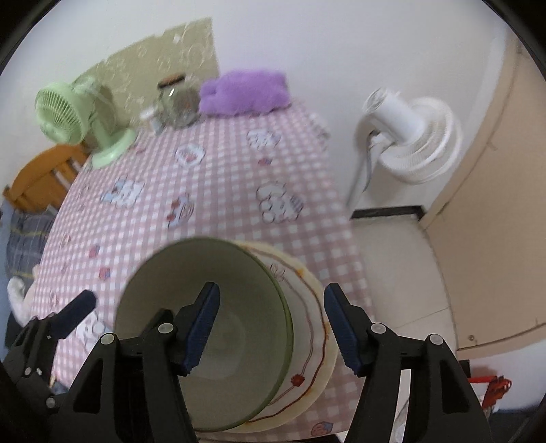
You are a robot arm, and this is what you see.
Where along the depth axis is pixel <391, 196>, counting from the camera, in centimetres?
96.4 cm
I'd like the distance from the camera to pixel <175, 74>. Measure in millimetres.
408 mm
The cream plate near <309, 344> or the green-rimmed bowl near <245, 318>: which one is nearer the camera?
The green-rimmed bowl
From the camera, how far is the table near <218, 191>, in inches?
13.1 in
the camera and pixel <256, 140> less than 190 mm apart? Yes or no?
No
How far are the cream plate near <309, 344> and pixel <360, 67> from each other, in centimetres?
67.5 cm
